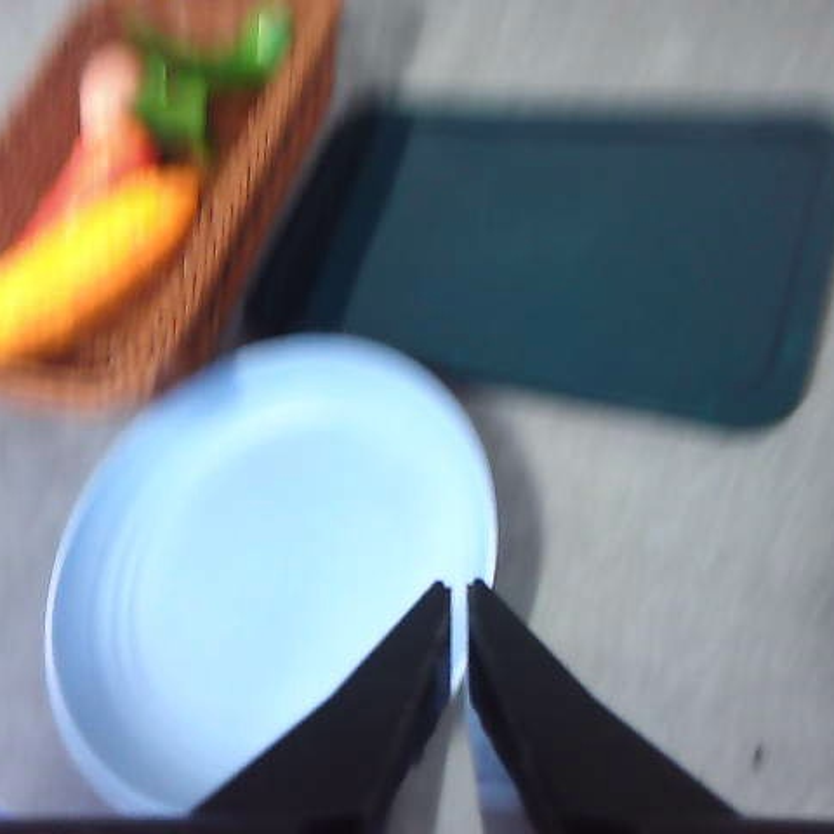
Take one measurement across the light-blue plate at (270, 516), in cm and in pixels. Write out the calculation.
True span: about 19.7 cm
Edges: (45, 659), (484, 454)
Apparent span = sqrt((484 - 45)^2 + (659 - 454)^2) = 485 px
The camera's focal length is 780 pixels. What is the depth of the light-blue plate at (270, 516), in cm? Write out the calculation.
Distance = focal length * true span / apparent span = 780 * 19.7 / 485 = 31.7 cm
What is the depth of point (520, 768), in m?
0.072
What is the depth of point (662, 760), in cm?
7.3
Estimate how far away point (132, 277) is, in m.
0.408
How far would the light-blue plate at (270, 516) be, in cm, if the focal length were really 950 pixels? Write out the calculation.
Distance = focal length * true span / apparent span = 950 * 19.7 / 485 = 38.6 cm
